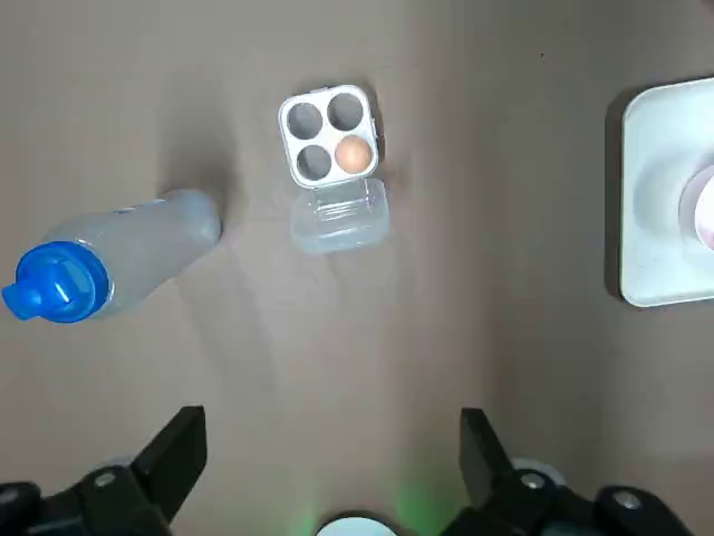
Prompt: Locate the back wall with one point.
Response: The camera can't see the back wall from here.

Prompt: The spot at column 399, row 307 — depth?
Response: In this image, the depth of the spot at column 399, row 307 is roughly 58.0 cm.

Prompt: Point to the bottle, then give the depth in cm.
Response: column 123, row 252, 35.4 cm

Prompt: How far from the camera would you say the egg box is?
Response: The camera is separated from the egg box by 49.5 cm.

